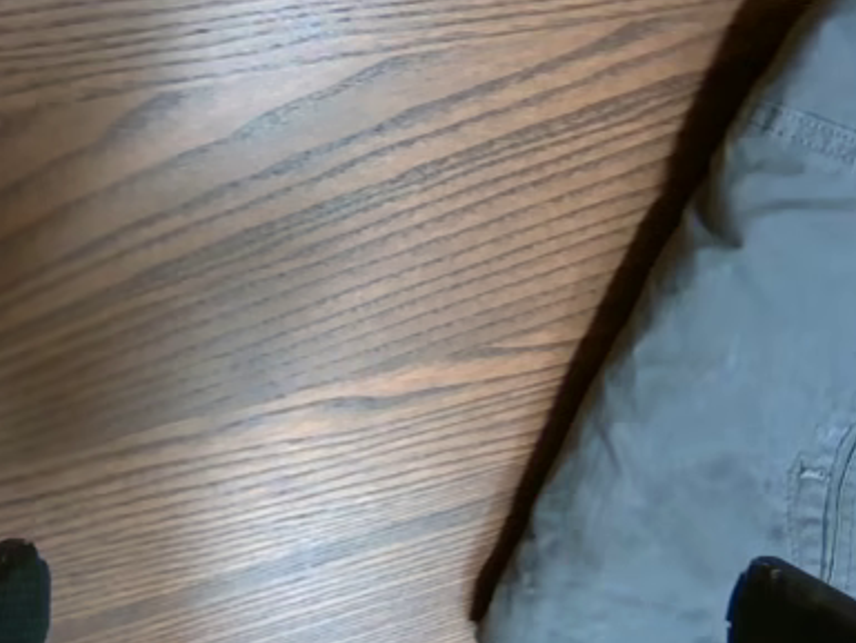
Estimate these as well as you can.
Exercise: find the lateral displacement from the fingertips to the grey cloth @ column 839, row 423. I need it in centimeters.
=> Right 21.6 centimetres
how much further forward from the jaw tips to the grey cloth @ column 839, row 423
I need it in centimeters.
=> Approximately 22.2 centimetres
